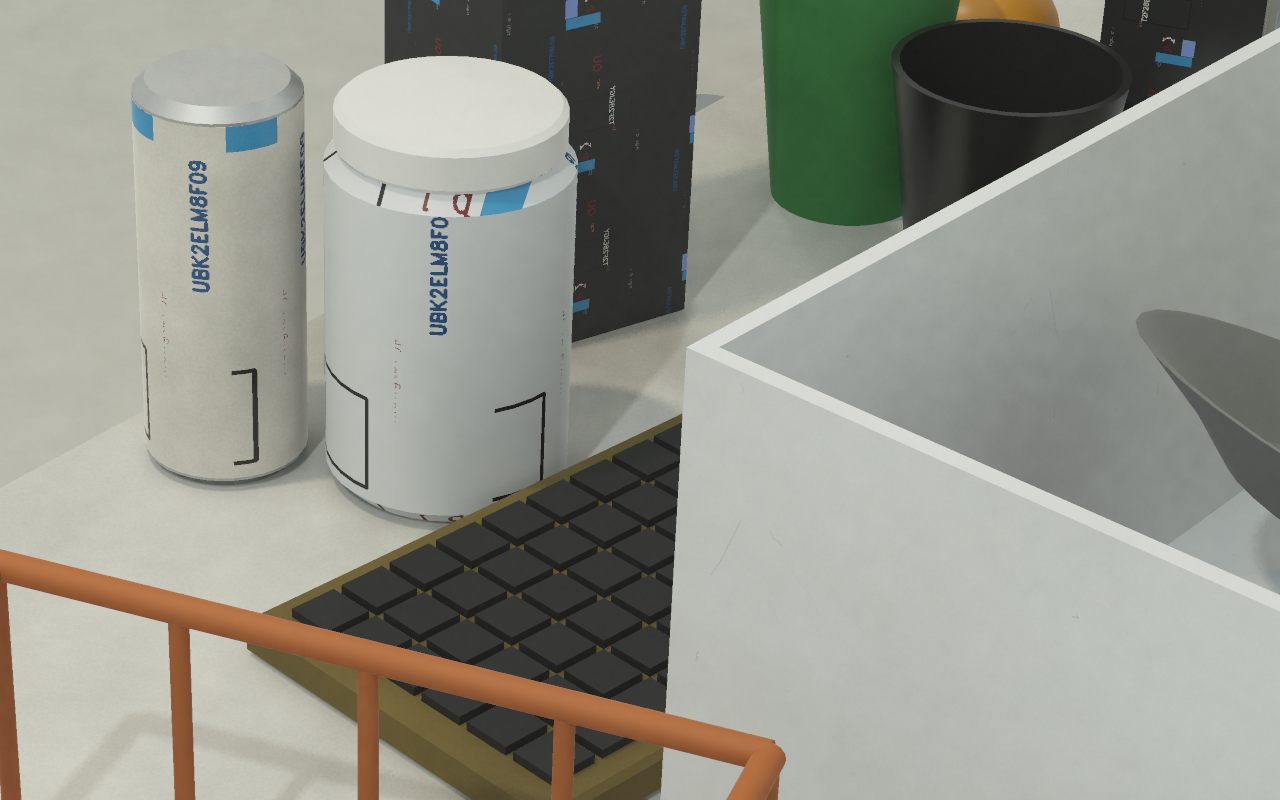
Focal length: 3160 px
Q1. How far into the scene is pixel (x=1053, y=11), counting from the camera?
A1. The depth is 1.273 metres.

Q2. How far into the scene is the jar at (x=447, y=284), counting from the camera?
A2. The depth is 0.957 metres.

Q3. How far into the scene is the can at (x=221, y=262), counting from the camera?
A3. The depth is 0.974 metres.

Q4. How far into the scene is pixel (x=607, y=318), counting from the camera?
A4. The depth is 1.115 metres.

